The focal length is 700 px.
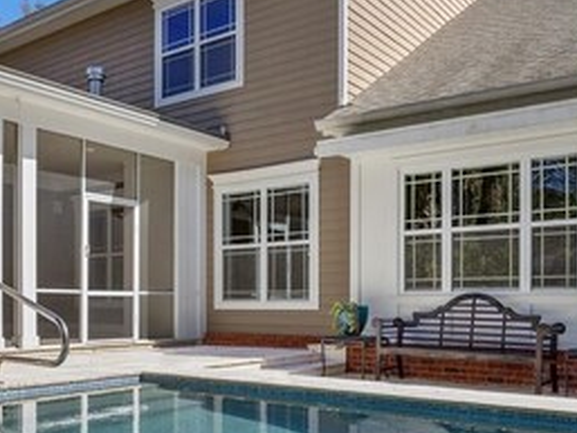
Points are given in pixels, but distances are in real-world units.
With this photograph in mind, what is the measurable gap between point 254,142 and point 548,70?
4.61 m

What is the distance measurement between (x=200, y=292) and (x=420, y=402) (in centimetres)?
609

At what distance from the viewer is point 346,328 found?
8758mm

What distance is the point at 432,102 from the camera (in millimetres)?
8441

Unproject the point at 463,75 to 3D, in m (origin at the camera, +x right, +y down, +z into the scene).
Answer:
(2.27, -1.79, 9.41)

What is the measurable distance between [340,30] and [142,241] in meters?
4.42

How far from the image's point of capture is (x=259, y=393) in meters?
6.72

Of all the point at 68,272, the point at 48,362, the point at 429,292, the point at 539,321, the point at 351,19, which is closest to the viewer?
the point at 48,362

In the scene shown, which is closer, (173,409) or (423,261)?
(173,409)

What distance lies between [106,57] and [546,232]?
8.92 m

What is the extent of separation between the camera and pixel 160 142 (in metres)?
10.9

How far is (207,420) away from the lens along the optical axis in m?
5.94

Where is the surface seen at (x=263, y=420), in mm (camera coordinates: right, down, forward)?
(-218, 1794, 5951)

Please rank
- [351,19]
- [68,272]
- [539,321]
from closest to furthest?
[539,321] < [351,19] < [68,272]

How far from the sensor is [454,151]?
344 inches

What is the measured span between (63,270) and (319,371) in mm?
7813

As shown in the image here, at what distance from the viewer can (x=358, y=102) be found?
10297mm

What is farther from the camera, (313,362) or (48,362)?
(313,362)

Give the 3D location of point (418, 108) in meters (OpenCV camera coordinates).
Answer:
(1.54, -1.24, 8.52)

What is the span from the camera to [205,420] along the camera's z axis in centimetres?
594

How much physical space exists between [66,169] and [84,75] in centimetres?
185

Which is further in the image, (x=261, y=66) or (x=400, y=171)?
(x=261, y=66)

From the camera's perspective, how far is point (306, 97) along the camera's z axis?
10.7 meters
